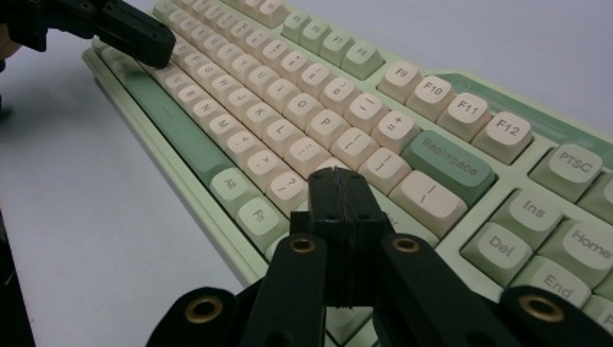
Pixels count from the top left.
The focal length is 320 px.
the keyboard at column 340, row 122 distance to camera (inches):
6.2
sensor-to-spot at pixel column 117, row 182 distance (inches):
7.8
depth of the spot at pixel column 19, row 39 (inches):
7.4
camera-to-spot at pixel column 273, row 138 distance (inches):
6.3
far object the spot at pixel column 113, row 177 vs the spot at pixel column 399, row 210:
spot at pixel column 113, row 177
